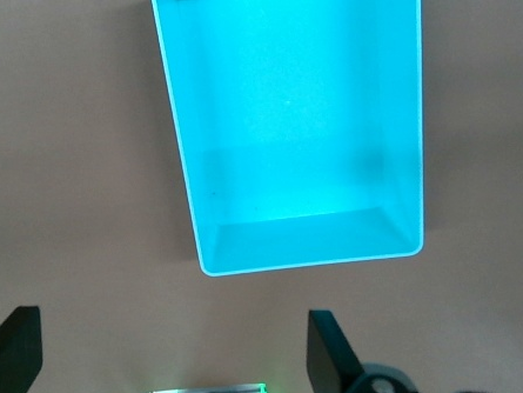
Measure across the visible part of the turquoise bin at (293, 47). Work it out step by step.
Physical span ~ 23.9 cm
Edge pixels: (176, 131), (421, 90)
Span in pixels = sqrt((421 - 176)**2 + (131 - 90)**2) = 248 px
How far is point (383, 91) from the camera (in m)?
0.514
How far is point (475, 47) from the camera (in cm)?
50.6
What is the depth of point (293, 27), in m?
0.512
